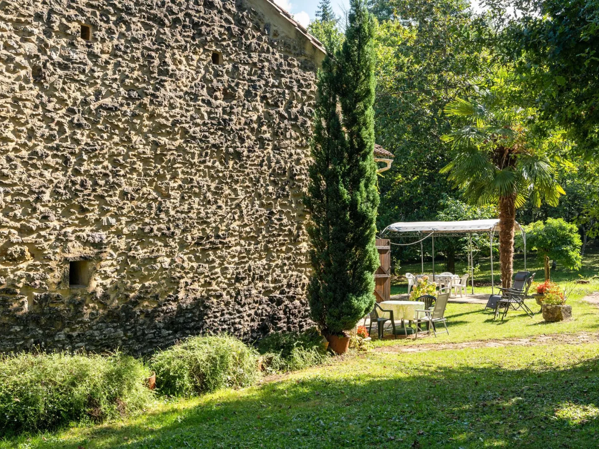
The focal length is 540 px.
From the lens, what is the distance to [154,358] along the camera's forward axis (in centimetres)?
706

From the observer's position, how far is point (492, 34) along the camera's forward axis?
727cm

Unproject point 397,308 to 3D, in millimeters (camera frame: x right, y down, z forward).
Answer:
(2006, 1718, 11054)

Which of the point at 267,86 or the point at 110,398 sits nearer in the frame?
the point at 110,398

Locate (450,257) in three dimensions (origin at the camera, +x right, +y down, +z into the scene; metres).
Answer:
(6.84, 1.47, 24.47)

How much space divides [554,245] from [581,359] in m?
11.0

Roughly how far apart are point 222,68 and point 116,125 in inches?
77.8

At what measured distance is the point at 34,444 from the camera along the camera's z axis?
16.8 ft

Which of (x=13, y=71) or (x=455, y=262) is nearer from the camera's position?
(x=13, y=71)

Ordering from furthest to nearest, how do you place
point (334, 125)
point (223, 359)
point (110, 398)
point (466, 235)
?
1. point (466, 235)
2. point (334, 125)
3. point (223, 359)
4. point (110, 398)

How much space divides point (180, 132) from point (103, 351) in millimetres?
3125

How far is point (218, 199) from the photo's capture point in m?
8.09

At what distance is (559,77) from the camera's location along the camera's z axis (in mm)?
5364

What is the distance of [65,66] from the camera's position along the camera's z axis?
6630 millimetres

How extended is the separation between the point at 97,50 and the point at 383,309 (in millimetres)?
7265

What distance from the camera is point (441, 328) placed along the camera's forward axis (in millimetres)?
12035

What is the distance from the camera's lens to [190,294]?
7.80 meters

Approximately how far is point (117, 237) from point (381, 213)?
17.9 meters

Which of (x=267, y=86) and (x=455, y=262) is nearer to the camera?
(x=267, y=86)

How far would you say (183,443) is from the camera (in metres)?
4.95

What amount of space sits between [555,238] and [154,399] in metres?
15.2

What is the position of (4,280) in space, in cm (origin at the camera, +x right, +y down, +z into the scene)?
(-329, 63, 612)

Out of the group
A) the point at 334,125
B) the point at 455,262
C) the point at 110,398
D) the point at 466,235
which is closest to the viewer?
the point at 110,398
